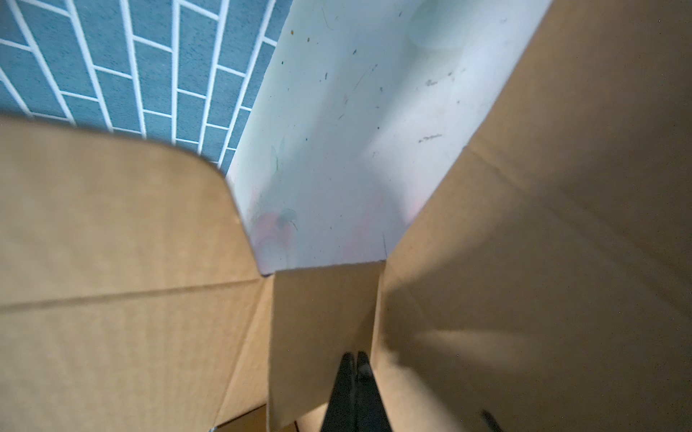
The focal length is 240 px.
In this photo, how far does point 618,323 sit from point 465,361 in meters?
0.045

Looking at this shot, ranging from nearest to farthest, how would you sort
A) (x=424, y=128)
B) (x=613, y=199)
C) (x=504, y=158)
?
(x=613, y=199) → (x=504, y=158) → (x=424, y=128)

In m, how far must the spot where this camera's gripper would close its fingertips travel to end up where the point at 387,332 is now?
0.031

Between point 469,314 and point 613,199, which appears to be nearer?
point 613,199

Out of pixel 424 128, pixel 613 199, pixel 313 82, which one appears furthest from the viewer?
pixel 313 82

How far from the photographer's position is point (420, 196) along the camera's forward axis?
10.7cm

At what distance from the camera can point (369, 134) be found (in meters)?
0.138

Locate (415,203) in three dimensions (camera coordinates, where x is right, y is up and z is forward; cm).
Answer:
(3.0, 0.9, 11.0)

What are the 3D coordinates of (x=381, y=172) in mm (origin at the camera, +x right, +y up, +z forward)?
(17, 25, 128)

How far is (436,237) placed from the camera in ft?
0.328

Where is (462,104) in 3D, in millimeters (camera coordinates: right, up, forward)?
(43, 43, 93)

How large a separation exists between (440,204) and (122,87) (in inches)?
17.85

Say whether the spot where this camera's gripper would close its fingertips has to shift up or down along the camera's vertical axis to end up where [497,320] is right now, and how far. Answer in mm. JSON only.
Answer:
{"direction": "up", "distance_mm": 21}

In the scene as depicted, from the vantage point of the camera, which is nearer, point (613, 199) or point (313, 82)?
point (613, 199)

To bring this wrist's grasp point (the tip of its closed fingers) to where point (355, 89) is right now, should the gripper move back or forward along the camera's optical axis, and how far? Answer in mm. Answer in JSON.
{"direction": "forward", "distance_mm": 55}

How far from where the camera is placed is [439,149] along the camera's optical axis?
101 millimetres

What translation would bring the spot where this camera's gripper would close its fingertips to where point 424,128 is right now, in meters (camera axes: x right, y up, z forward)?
(0.032, 0.090, 0.012)

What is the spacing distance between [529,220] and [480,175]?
21mm

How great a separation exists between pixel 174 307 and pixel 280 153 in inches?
8.31

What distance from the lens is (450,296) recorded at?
0.309 feet

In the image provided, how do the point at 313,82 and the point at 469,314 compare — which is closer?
the point at 469,314

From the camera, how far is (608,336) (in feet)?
0.197

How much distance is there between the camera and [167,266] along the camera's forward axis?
0.179 feet

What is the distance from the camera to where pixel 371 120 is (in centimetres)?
13.7

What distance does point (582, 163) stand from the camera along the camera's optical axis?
0.213ft

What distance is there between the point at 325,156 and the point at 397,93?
7.3 cm

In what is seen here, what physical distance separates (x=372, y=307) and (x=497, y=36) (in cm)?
10.8
